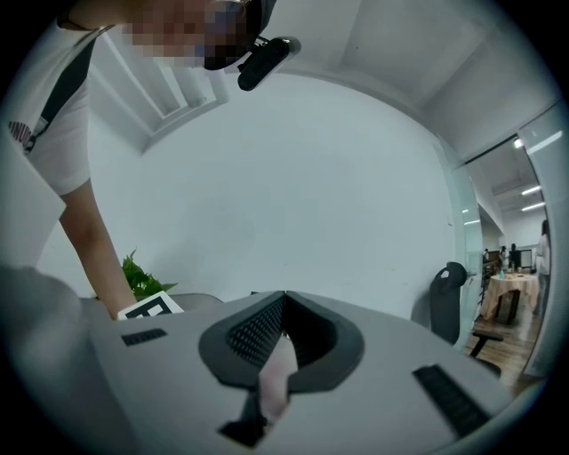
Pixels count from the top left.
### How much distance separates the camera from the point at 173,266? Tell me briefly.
17.0 in.

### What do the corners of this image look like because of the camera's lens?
Dark and rounded off

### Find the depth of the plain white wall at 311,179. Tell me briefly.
Somewhere near 21.0 in.

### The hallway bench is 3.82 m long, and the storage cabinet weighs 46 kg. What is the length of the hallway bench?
The hallway bench is 3.82 m long.

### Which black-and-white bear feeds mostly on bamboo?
The giant panda feeds mostly on bamboo.

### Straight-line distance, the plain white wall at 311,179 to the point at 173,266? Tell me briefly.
Around 26.2 in, point to point.

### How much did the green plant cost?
Can't tell from the photo

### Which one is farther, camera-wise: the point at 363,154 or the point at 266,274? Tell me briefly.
The more distant is the point at 363,154.

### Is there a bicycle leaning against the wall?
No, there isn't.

